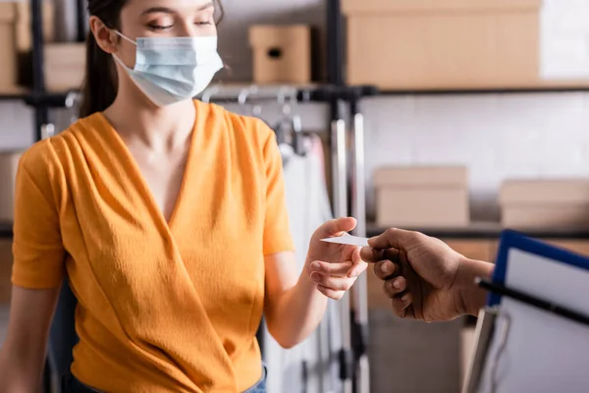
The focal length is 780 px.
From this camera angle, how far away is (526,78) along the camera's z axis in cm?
241

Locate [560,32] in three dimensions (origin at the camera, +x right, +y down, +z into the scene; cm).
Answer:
(93, -57, 274)

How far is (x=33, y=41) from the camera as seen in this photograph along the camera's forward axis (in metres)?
2.55

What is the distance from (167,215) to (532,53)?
1.62 metres

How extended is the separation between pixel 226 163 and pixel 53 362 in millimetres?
581

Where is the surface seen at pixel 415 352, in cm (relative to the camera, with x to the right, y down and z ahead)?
(45, 58, 290)

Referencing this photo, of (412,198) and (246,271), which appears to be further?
(412,198)

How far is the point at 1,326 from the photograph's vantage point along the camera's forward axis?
3023 millimetres

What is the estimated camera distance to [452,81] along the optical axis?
2.44 meters

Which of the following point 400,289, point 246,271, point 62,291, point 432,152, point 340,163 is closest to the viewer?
point 400,289

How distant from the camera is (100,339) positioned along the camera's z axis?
1.09 m

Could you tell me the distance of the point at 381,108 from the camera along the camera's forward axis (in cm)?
283

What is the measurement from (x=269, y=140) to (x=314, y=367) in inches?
36.2

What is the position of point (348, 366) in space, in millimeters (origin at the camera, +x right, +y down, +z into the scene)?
(153, 487, 2227)

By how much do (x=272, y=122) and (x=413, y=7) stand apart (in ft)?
2.34

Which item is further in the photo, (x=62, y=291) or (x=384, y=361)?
(x=384, y=361)

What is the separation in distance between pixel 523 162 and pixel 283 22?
3.29 ft

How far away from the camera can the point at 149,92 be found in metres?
1.18

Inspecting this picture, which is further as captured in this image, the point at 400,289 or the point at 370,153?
the point at 370,153

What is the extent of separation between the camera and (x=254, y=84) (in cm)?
253

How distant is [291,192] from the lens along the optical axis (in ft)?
5.76

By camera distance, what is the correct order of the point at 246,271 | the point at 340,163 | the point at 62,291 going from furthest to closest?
the point at 340,163 > the point at 62,291 > the point at 246,271

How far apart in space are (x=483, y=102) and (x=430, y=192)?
53 cm
